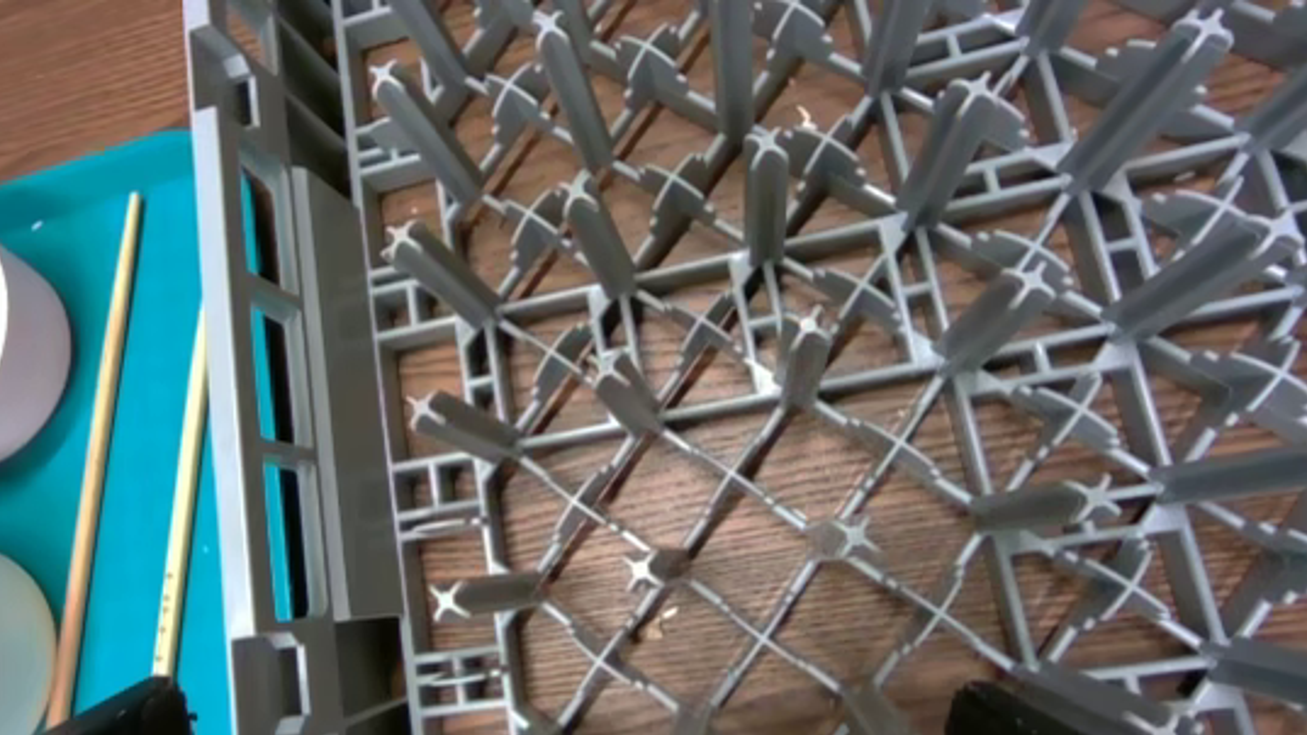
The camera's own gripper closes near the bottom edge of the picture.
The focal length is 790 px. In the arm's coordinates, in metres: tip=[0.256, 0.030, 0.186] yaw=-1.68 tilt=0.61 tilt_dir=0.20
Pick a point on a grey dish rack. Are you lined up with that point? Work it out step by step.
Grey dish rack: at (1218, 251)
Going straight down, the gripper lands at: (679, 611)
Offset right in the image ≈ 0.140 m
Offset up in the image ≈ 0.095 m
Image right, in the arm's axes = (cos(yaw), sin(yaw)) = (cos(-1.68), sin(-1.68)) = (-0.109, -0.994)
Image up, in the arm's axes = (-sin(yaw), cos(yaw)) = (0.994, -0.109)
Move = offset right * image right + offset up * image up = 0.140 * (-0.109, -0.994) + 0.095 * (0.994, -0.109) = (0.079, -0.150) m
Goal = tip + move = (0.256, 0.030) + (0.079, -0.150) = (0.335, -0.120) m
Length of the move = sqrt(0.079^2 + (-0.150)^2) = 0.170 m
Lined up (within 0.02 m)? 0.170 >= 0.02, so no
